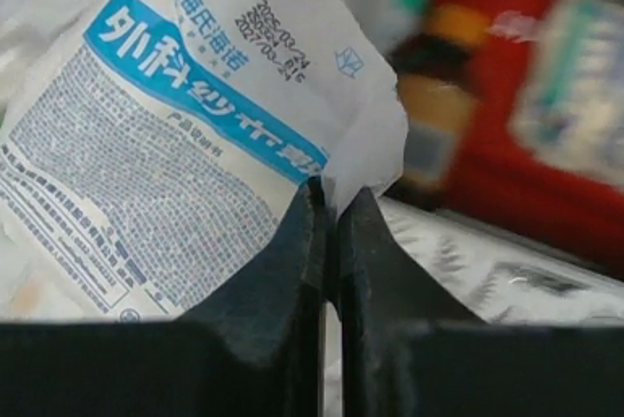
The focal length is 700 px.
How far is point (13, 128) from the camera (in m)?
0.156
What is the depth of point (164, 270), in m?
0.156
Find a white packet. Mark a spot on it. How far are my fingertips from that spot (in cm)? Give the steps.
Where the fingertips would meet: pixel (335, 200), depth ~ 14.9 cm
White packet: pixel (209, 93), depth ~ 14.2 cm
Ahead = object depth - fingertip depth = 14.2 - 14.9 = -0.7 cm
Right of the fingertips ~ -2.5 cm
Down from the fingertips ~ -2.2 cm
Total distance = sqrt(ahead**2 + right**2 + down**2) = sqrt((-0.7)**2 + (-2.5)**2 + (-2.2)**2) = 3.4 cm
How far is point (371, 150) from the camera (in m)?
0.152
